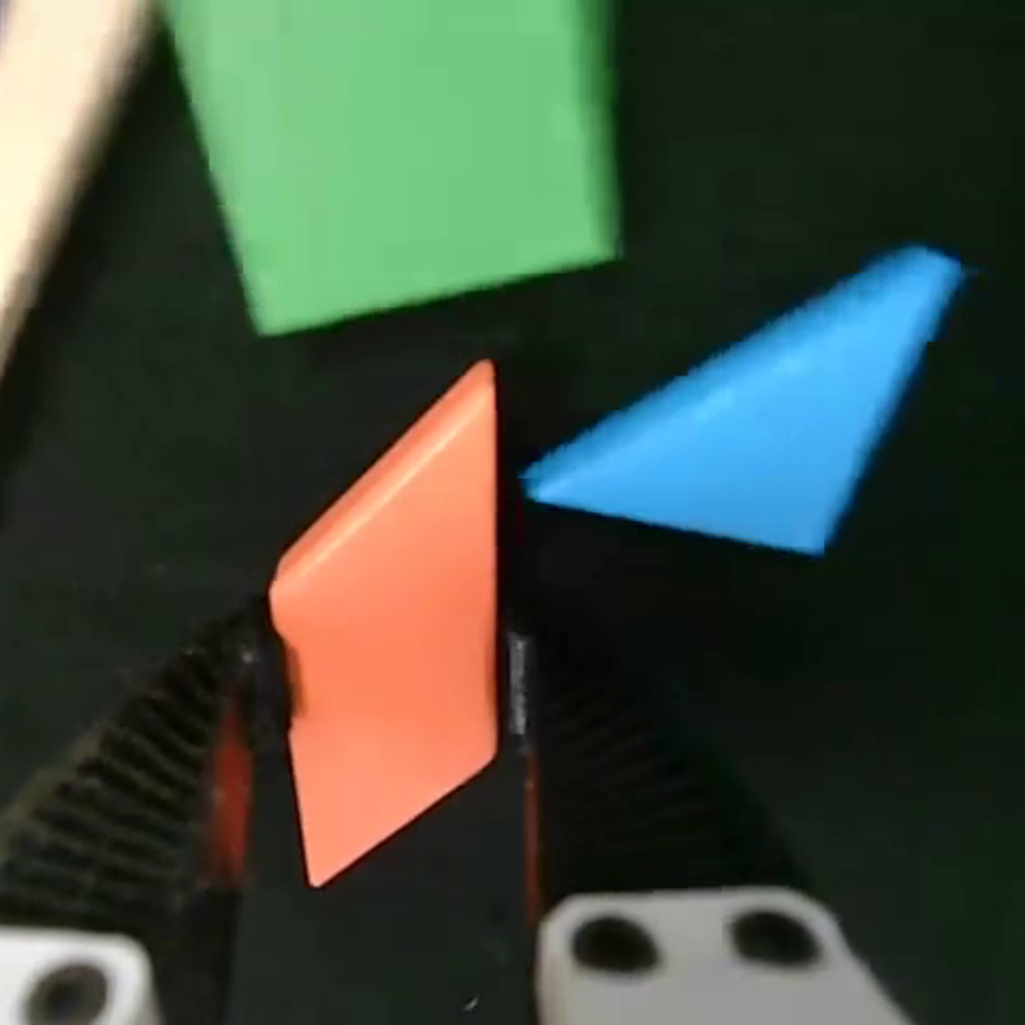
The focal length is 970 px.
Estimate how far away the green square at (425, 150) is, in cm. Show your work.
Real span ≈ 3.6 cm
Edge pixels: (213, 167), (606, 137)
Span in pixels = √((606 − 213)² + (167 − 137)²) = 394 px
Depth = focal length × real span ÷ span in pixels = 970 × 3.6 ÷ 394 = 8.9 cm
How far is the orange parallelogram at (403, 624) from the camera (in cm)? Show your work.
Real span ≈ 2.6 cm
Edge pixels: (276, 624), (494, 624)
Span in pixels = 494 − 276 = 218 px
Depth = focal length × real span ÷ span in pixels = 970 × 2.6 ÷ 218 = 11.6 cm
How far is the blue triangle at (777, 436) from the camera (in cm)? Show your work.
Real span ≈ 2.3 cm
Edge pixels: (729, 353), (831, 530)
Span in pixels = √((831 − 729)² + (530 − 353)²) = 204 px
Depth = focal length × real span ÷ span in pixels = 970 × 2.3 ÷ 204 = 10.9 cm
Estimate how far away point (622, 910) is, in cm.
7.6
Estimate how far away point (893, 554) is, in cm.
11.7
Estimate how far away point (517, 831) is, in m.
0.137
